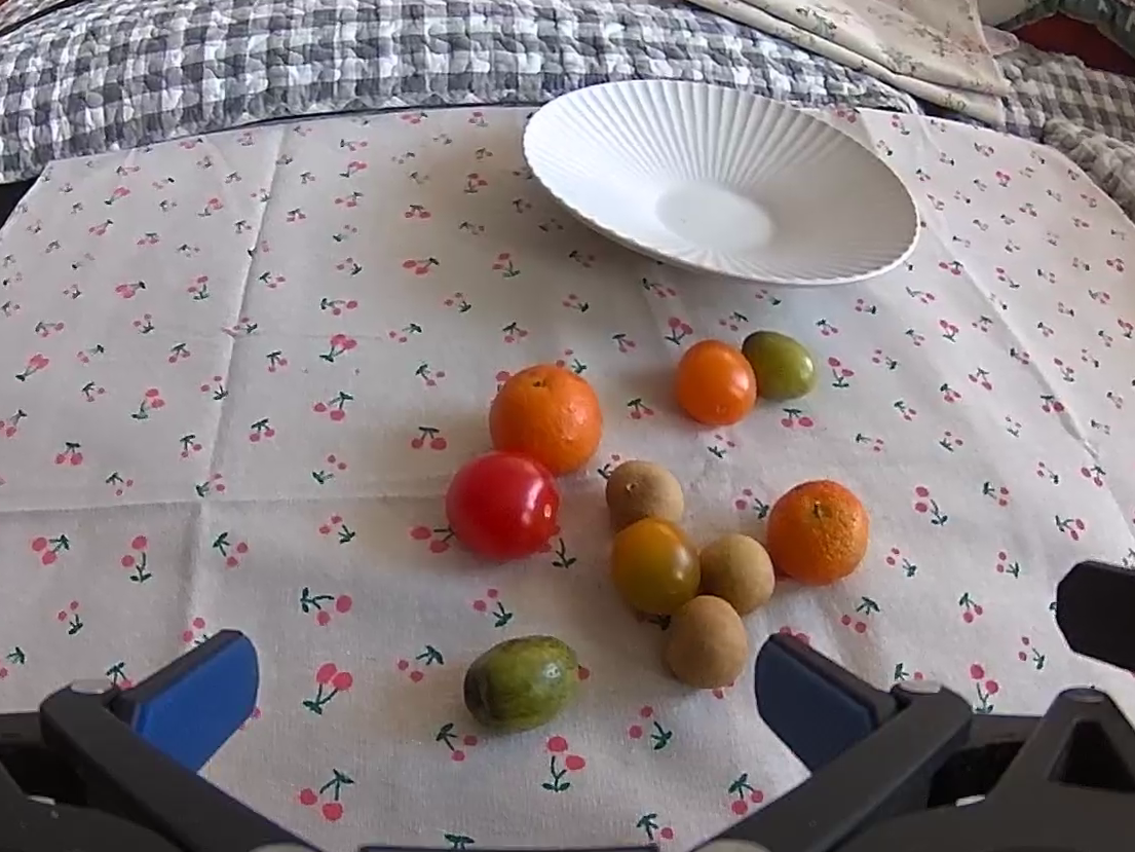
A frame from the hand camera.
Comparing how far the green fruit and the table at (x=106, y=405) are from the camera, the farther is the table.
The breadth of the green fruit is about 3.5 centimetres.
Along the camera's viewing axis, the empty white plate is 40.7 centimetres out.
